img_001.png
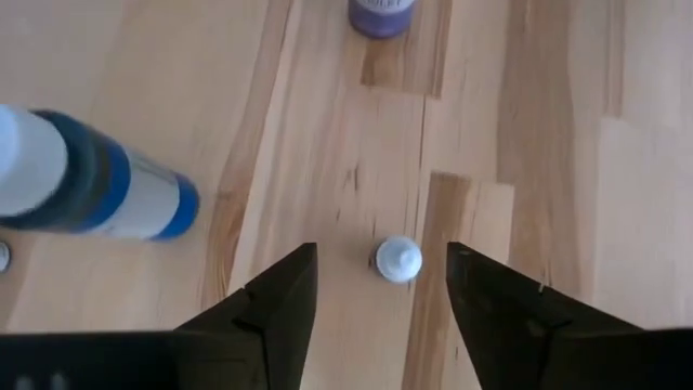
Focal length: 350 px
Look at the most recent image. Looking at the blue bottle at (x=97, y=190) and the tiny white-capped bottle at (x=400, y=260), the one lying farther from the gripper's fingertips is the blue bottle.
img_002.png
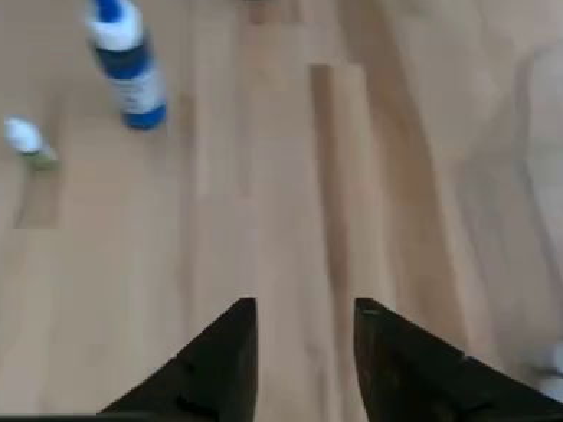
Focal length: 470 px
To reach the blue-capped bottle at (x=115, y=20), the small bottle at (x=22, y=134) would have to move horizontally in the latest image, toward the right.
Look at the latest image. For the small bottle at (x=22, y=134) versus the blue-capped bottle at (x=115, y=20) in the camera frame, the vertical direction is down.
